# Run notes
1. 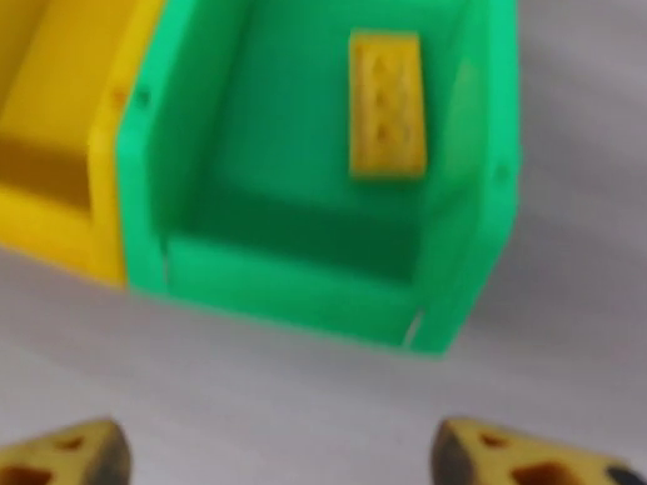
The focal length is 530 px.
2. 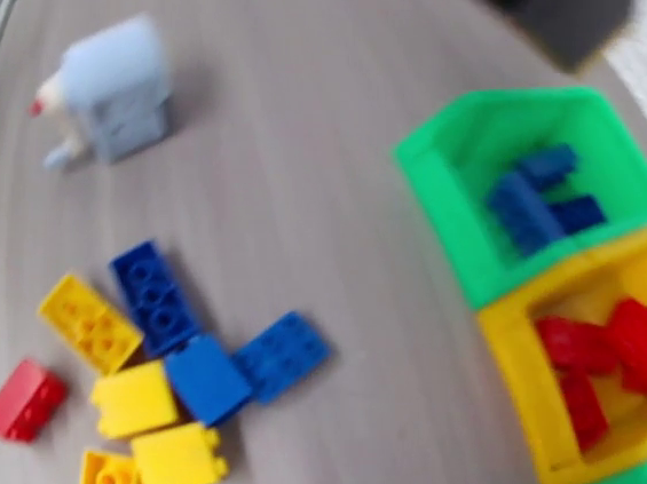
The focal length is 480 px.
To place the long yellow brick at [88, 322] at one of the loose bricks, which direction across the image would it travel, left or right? right
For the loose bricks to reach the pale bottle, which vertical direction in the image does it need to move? up
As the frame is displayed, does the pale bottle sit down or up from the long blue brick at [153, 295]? up
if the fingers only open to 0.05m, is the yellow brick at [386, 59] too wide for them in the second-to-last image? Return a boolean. false
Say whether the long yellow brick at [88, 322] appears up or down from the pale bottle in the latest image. down
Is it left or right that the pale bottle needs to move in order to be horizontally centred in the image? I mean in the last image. right
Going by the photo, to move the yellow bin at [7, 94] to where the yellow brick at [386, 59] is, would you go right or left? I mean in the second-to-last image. right
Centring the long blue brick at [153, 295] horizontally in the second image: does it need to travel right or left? right
